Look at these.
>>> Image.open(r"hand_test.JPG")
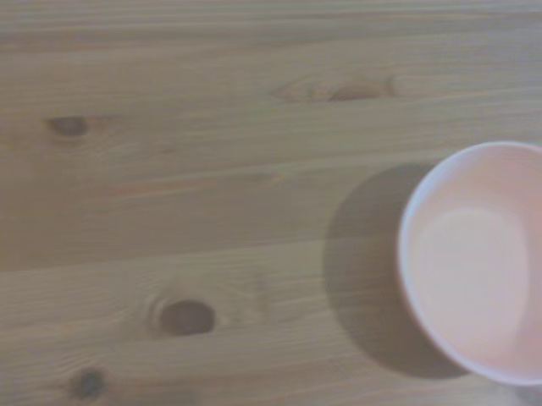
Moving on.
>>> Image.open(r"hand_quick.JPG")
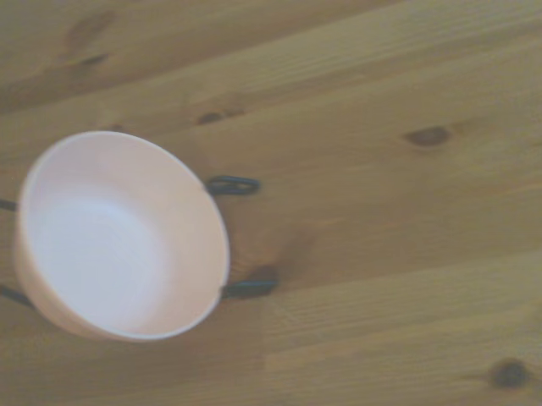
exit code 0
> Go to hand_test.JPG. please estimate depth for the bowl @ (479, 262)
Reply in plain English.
The depth of the bowl @ (479, 262) is 32.4 centimetres.
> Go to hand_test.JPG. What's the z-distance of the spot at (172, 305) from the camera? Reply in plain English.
Seen from the camera, the spot at (172, 305) lies at a depth of 30.0 centimetres.
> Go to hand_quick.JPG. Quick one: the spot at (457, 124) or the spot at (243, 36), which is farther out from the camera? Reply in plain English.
Out of the spot at (243, 36) and the spot at (457, 124), the one further from the camera is the spot at (243, 36).
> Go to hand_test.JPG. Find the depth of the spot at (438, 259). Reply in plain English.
The picture puts the spot at (438, 259) at a depth of 32.2 centimetres.
